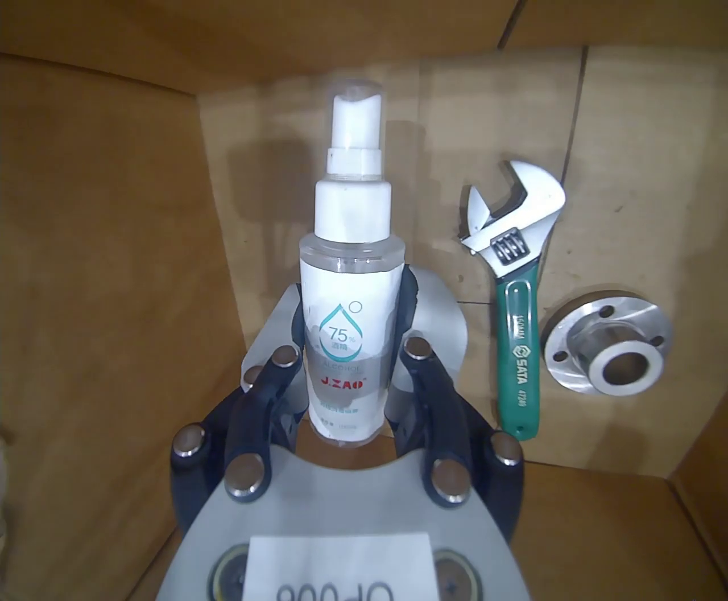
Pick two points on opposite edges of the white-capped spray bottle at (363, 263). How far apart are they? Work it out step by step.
Actual span ≈ 3.8 cm
Opposite edges: (300, 263), (403, 263)
Span in pixels = 403 - 300 = 103 px
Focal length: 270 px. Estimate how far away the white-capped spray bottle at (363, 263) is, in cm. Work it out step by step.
Distance from the camera = focal length · actual span / span in pixels = 270 · 3.8 / 103 = 10.0 cm
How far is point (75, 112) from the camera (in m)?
0.087
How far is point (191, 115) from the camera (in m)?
0.137
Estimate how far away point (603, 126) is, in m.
0.101
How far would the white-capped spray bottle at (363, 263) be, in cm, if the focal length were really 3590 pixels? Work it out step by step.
Distance from the camera = focal length · actual span / span in pixels = 3590 · 3.8 / 103 = 132.4 cm
